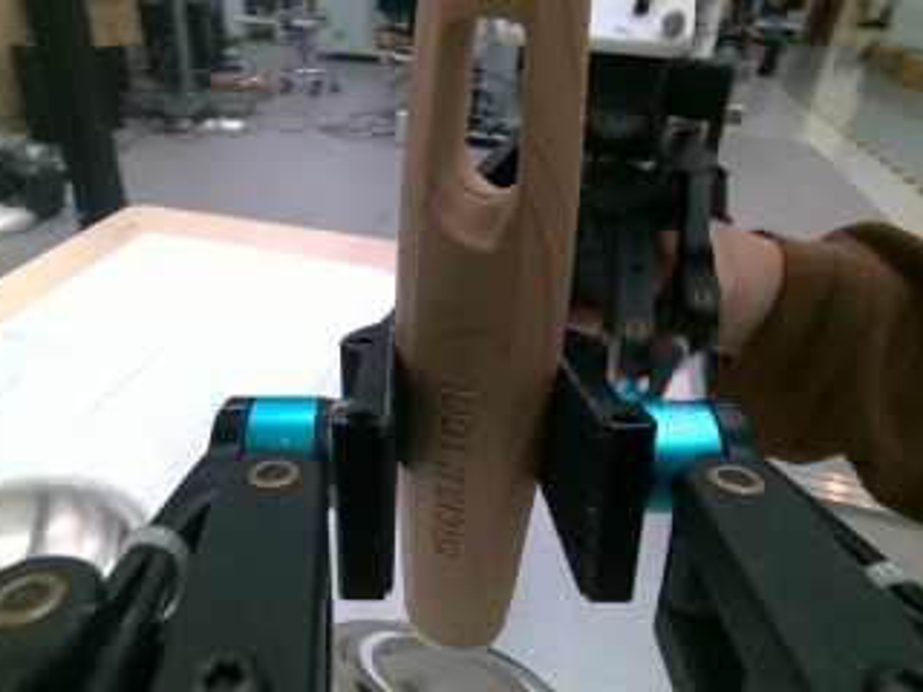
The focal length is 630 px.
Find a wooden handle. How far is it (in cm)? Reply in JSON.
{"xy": [486, 237], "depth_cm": 8.3}
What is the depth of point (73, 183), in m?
1.30
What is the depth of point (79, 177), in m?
1.29
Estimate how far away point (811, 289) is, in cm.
25.8
